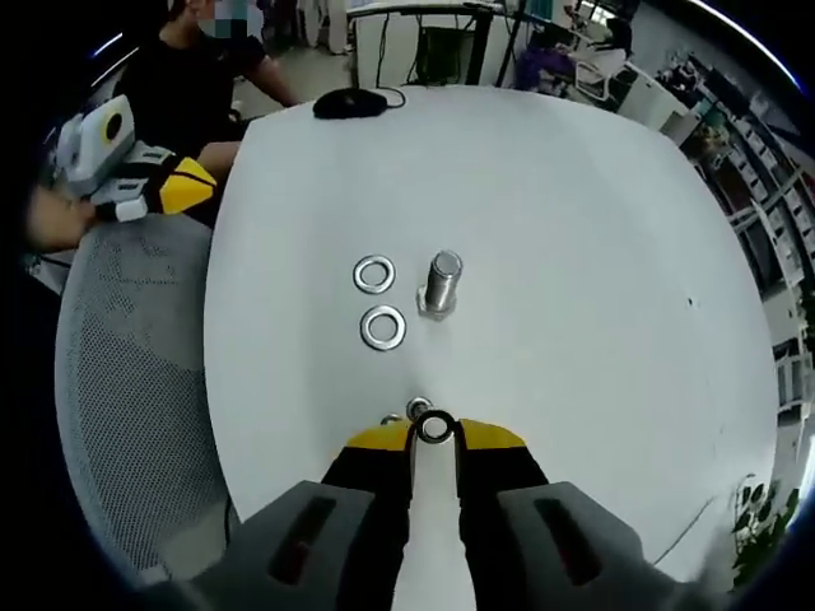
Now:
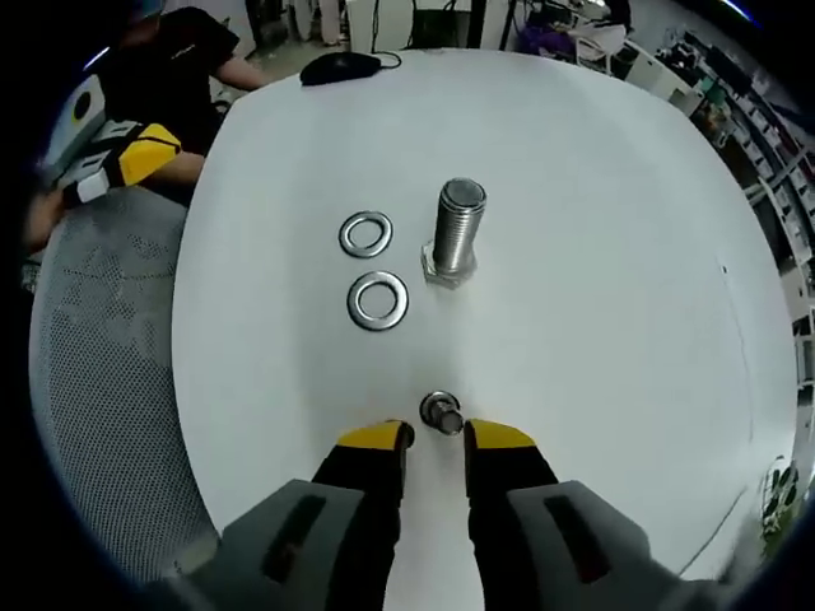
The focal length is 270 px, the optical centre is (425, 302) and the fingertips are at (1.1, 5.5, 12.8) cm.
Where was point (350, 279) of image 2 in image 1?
[362, 310]
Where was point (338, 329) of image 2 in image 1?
[348, 348]
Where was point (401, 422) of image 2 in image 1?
[409, 423]
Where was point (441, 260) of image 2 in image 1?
[431, 301]
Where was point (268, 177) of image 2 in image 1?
[287, 214]
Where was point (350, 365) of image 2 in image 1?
[360, 376]
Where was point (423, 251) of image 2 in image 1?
[418, 291]
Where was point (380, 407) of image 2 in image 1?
[378, 410]
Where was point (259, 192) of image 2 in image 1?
[280, 228]
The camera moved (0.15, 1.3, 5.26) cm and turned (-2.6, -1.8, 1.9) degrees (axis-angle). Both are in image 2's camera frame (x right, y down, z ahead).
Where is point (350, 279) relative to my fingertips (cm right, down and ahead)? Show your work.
Same point in image 1: (362, 310)
Lens distortion: small
Corrected for the turn = (362, 310) rotated by (2.6, 1.8, -1.9) degrees = (371, 300)
Shift in x = 371 - 350 = 21 px
Pixels from centre = 371 - 425 = -54 px
Depth = (focal length · move right - pixels from centre · move ahead) / shift = (270 · 0.15 - (-54) · 5.26) / 21 = (40.5 - (-284.04)) / 21 = 324.54 / 21 = 15.5 cm
Right of the camera ≈ -4.4 cm
Down from the camera ≈ -1.4 cm
From the fingertips = (right, down, depth) - fingertips = (-4.4, -1.4, 15.5) - (1.1, 5.5, 12.8) = (-5.5, -6.9, 2.7) cm
Would the fingertips close on that exact spot? no
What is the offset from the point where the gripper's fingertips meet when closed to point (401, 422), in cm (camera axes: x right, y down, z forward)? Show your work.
Same point in image 1: (409, 423)
Lens distortion: too large to triangulate
Depth ≈ 10.4 cm
Right of the camera ≈ -1.0 cm
Down from the camera ≈ 5.0 cm
From the fingertips = (right, down, depth) - fingertips = (-1.0, 5.0, 10.4) - (1.1, 5.5, 12.8) = (-2.1, -0.5, -2.4) cm
Would the fingertips close on that exact spot? maybe
